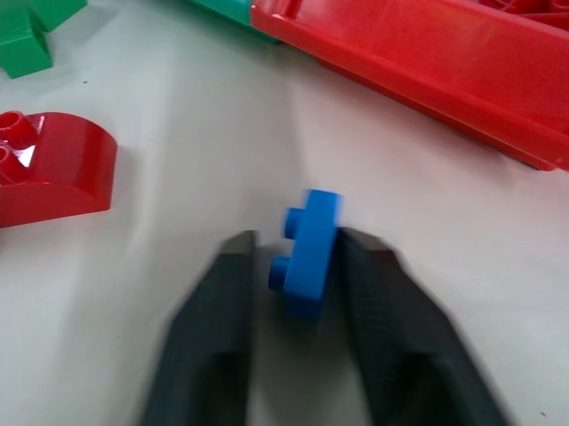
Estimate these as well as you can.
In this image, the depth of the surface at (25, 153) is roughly 10.6 cm.
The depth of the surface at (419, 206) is 11.4 cm.
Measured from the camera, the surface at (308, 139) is 13.1 cm away.
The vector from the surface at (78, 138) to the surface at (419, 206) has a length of 11.3 cm.
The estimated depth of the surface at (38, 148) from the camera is 10.8 cm.
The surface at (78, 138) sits 11.5 cm from the camera.
